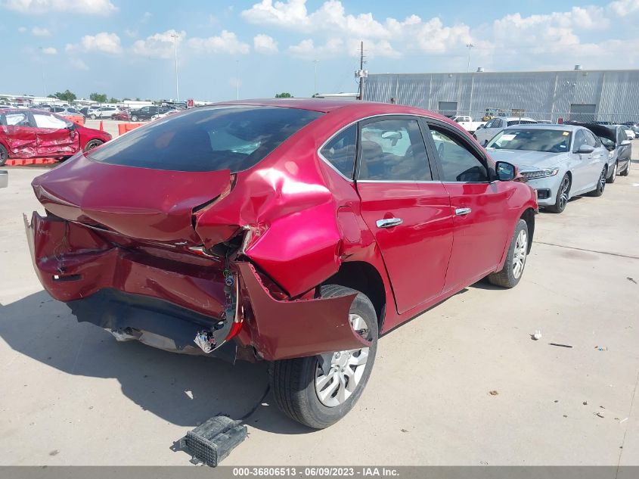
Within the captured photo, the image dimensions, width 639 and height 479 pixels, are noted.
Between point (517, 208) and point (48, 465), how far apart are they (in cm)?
422

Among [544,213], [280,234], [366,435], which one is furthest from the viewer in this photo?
[544,213]

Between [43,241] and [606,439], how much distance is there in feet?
11.4

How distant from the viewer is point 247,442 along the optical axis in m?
2.85

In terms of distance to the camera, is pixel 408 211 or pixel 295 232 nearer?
pixel 295 232

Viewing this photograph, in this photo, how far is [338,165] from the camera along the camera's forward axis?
296cm

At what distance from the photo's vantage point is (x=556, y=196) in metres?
9.73

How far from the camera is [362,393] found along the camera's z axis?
3.29 m

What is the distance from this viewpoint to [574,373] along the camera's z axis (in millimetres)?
3752

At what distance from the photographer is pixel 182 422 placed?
9.89ft

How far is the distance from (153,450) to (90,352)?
1335 millimetres

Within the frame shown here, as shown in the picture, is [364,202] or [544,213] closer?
[364,202]

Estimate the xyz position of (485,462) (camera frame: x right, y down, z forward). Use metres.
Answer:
(0.87, 1.17, 2.77)

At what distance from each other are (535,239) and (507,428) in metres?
5.27

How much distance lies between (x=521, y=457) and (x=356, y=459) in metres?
0.89

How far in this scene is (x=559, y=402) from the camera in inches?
133

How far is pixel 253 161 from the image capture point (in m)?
2.67

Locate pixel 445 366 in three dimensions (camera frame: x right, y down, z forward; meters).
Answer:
(0.90, 0.91, 3.78)

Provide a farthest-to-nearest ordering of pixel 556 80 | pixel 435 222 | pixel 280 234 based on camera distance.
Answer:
pixel 556 80 > pixel 435 222 > pixel 280 234

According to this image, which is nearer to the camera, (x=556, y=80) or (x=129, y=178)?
(x=129, y=178)

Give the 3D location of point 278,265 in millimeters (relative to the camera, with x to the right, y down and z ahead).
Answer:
(-186, 121, 2404)

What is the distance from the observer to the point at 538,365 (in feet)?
12.6

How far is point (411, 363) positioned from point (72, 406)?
2.23m
